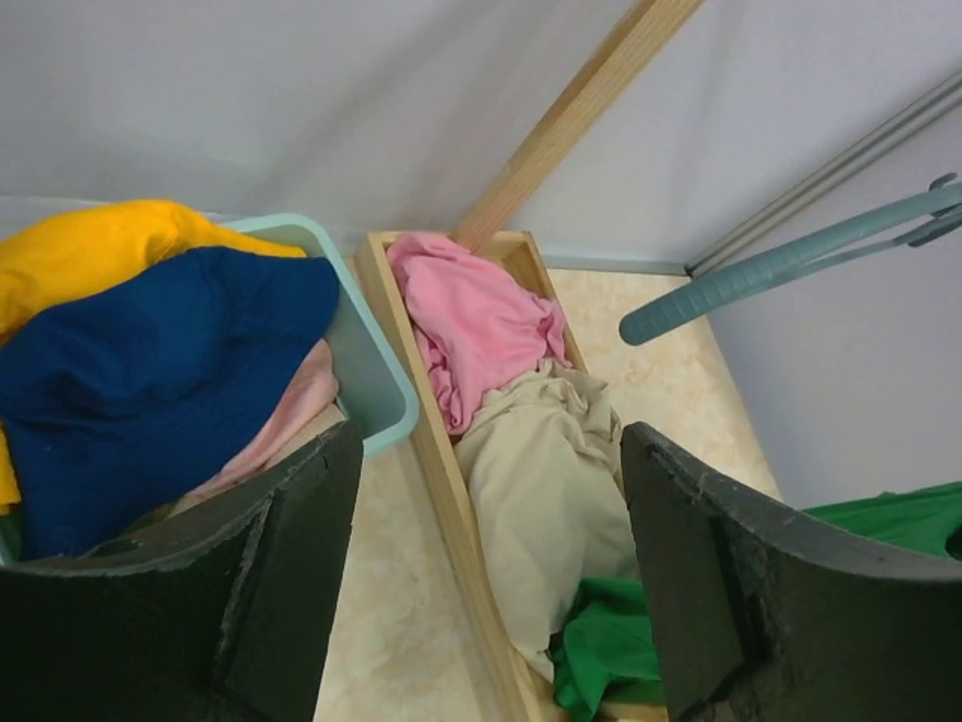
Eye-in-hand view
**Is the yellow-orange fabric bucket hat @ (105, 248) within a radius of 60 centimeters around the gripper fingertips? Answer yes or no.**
yes

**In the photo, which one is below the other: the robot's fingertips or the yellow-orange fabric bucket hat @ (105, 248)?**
the robot's fingertips

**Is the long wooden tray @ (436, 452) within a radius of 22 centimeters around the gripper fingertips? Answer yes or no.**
no

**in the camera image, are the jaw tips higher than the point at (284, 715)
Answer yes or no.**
yes

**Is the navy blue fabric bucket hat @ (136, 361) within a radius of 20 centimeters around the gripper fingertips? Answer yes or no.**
no

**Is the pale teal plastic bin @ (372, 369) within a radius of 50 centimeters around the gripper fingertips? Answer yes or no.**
yes

